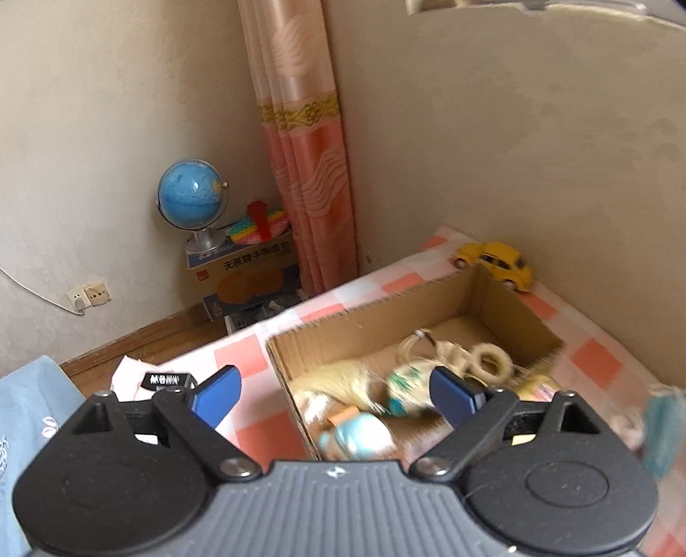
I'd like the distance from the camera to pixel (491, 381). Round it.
0.27 meters
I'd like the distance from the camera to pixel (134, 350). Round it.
1.13 meters
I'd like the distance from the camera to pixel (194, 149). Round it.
0.94 meters
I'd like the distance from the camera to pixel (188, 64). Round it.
0.79 meters
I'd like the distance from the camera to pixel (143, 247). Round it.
1.00 meters
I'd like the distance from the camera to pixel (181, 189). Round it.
0.81 meters
